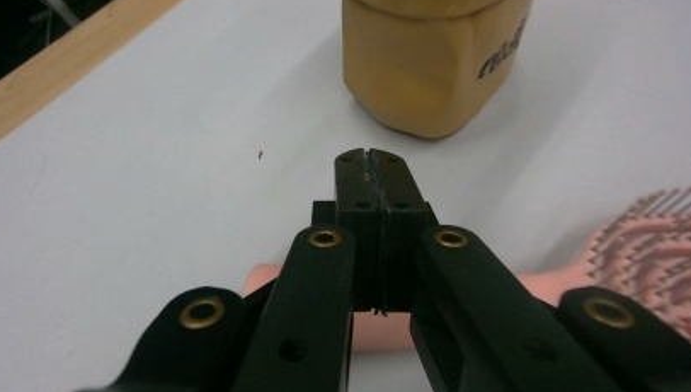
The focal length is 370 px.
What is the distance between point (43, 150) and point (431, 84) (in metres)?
0.220

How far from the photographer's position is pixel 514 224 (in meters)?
0.146

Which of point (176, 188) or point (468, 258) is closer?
point (468, 258)

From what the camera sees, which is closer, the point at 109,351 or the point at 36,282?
the point at 109,351

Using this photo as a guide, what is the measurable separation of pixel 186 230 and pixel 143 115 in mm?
87

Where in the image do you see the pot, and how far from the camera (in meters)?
(433, 60), 0.132 meters

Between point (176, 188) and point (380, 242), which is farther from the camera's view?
point (176, 188)

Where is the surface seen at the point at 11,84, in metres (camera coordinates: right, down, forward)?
(-0.252, -0.084, 0.274)

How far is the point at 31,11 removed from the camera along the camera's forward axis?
4.010ft

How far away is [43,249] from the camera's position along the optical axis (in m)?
0.177

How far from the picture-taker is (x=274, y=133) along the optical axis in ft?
0.616

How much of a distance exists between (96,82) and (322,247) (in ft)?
0.782

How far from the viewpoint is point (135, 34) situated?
0.264 meters

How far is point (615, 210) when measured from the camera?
0.142 m

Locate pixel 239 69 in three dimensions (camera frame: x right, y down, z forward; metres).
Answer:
(-0.062, -0.074, 0.216)

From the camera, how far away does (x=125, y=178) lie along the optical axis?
19.1 cm

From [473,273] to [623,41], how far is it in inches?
7.19

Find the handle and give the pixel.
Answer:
(569, 287)

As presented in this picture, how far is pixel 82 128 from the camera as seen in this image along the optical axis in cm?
21.5
